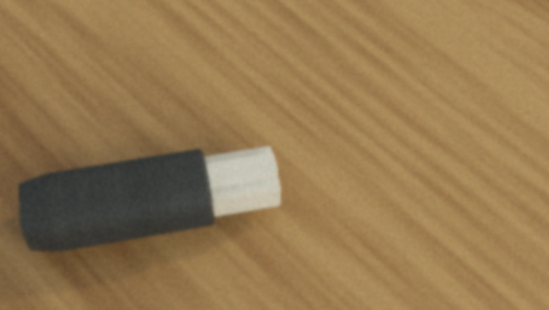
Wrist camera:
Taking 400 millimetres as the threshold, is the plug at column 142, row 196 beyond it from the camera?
no
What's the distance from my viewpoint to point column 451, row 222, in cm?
about 17.9 centimetres
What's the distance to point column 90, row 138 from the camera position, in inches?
about 7.5 inches
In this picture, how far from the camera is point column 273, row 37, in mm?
about 210 millimetres
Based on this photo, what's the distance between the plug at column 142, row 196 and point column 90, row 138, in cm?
about 3.2 centimetres
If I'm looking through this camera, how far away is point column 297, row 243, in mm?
about 176 millimetres
